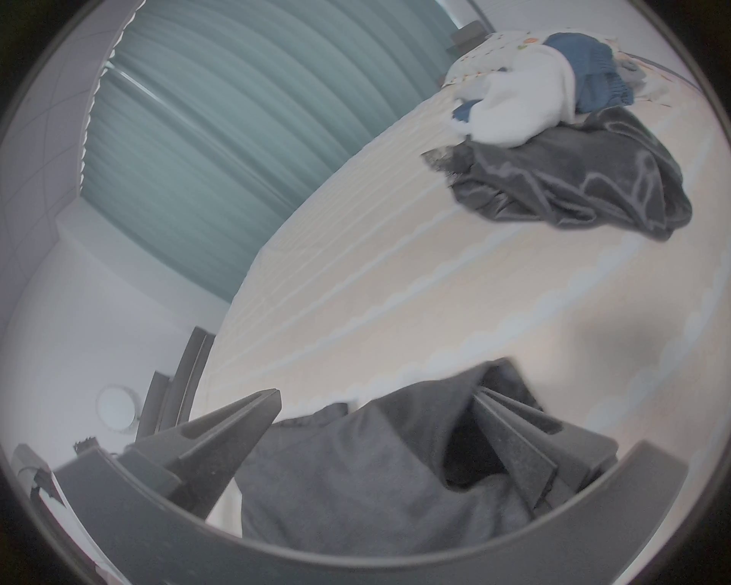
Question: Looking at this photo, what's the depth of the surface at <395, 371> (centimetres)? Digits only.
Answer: 15.8

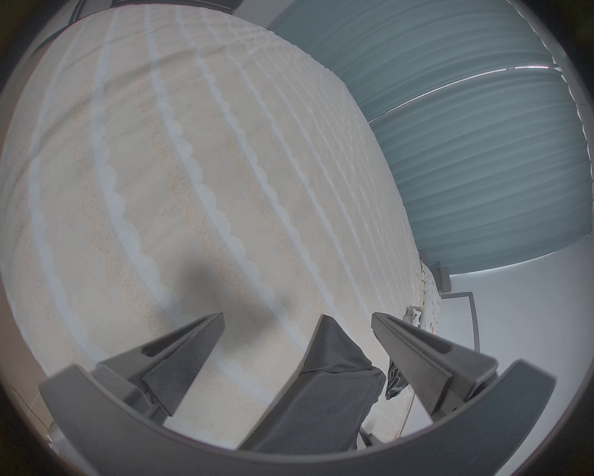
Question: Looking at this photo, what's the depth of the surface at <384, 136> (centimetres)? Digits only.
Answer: 112.0

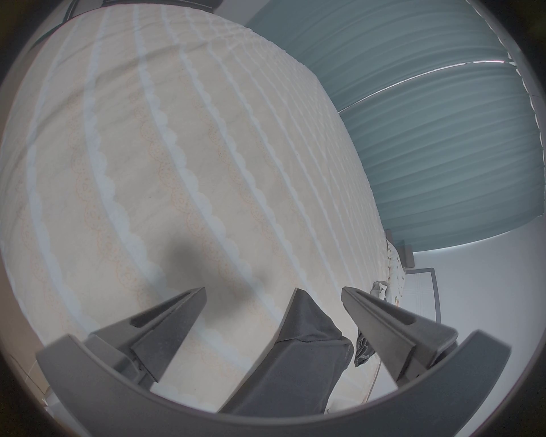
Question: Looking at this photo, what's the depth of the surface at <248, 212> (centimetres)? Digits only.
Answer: 18.5

